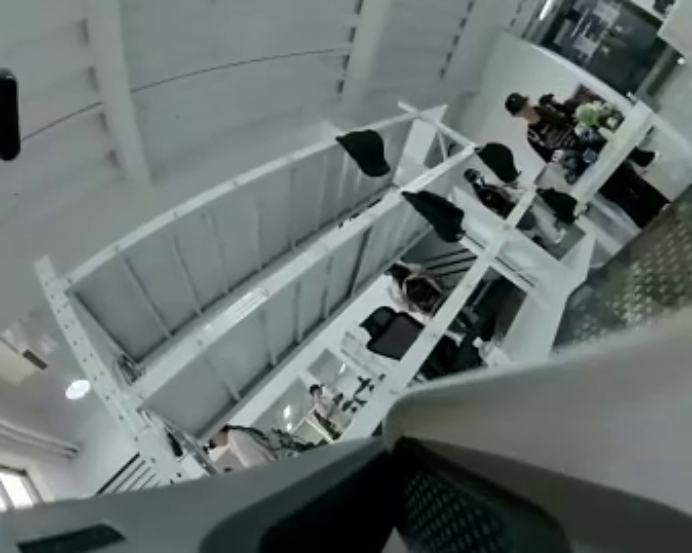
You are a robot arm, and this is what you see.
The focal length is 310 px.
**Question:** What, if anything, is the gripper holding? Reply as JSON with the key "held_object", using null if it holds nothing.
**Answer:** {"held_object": null}

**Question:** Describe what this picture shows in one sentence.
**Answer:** A tilted wide-angle view of a bright indoor workspace shows a white metal frame with dark items hanging from it, several people in the background, and parts of the gripper in the foreground.

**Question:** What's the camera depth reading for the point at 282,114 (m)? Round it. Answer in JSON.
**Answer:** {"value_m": 2.3}

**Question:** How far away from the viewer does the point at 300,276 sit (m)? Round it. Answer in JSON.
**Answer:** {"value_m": 0.9}

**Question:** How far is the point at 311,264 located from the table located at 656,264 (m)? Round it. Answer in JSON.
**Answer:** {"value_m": 1.0}

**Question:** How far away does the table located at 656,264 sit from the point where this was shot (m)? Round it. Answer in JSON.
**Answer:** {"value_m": 0.6}

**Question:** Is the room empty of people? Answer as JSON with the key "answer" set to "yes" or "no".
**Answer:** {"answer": "no"}

